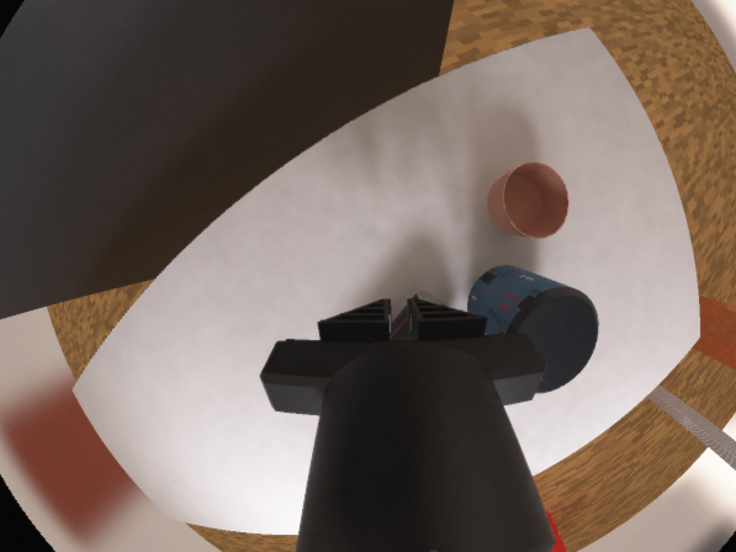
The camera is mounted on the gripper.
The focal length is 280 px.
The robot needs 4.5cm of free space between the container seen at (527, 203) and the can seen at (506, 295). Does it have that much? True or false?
false
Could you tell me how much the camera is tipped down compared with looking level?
77°
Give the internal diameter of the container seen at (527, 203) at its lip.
6.0cm
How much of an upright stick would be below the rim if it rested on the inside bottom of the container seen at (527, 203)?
4.6cm
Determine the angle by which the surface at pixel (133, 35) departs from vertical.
0°
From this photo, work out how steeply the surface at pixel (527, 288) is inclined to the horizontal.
90°
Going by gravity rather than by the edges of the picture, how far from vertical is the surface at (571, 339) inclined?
90°
